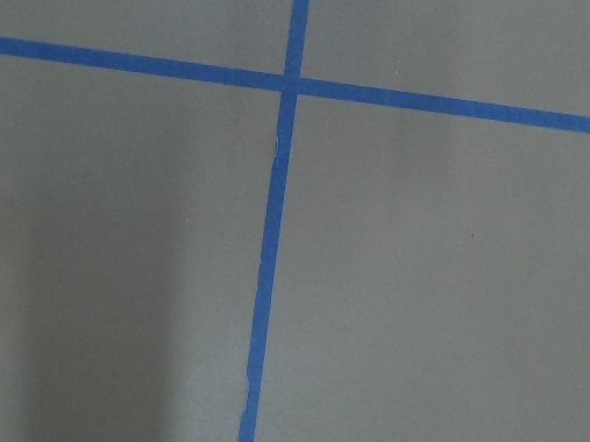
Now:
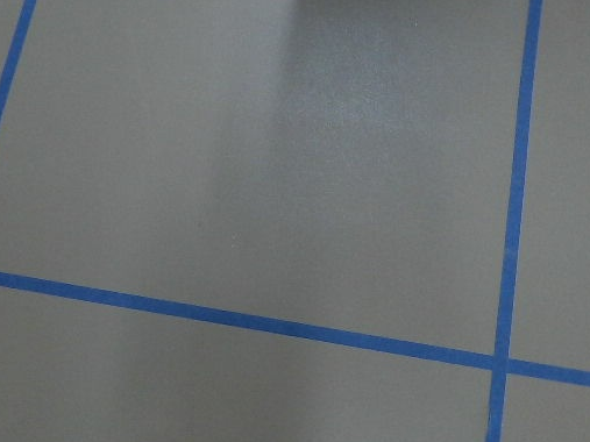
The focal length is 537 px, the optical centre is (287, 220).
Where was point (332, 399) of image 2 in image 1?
[97, 130]
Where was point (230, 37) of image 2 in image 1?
out of view
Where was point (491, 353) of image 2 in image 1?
[281, 72]
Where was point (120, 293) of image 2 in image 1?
out of view
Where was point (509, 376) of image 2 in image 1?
[299, 97]
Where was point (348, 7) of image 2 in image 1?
out of view
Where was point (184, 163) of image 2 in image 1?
out of view
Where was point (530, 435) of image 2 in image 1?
[320, 160]
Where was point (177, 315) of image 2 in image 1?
out of view
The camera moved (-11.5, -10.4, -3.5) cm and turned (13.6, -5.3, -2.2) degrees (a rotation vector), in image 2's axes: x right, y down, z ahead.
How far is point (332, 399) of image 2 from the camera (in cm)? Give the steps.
Same point in image 1: (97, 130)
Lens distortion: small
Corrected for the turn = (97, 130) rotated by (-13.6, 5.3, 2.2) degrees = (154, 253)
Parallax in x = 154 − 332 = -178 px
Pixels from centre = 154 − 287 = -133 px
Depth = (focal length × move right − pixels from centre × move ahead) / parallax = (537 × (-11.5) − (-133) × (-3.5)) / (-178) = (-6175.5 − 465.5) / (-178) = -6641 / (-178) = 37.3 cm
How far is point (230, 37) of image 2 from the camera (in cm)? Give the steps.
Same point in image 1: out of view, so can't triangulate
Depth ≈ 42.4 cm
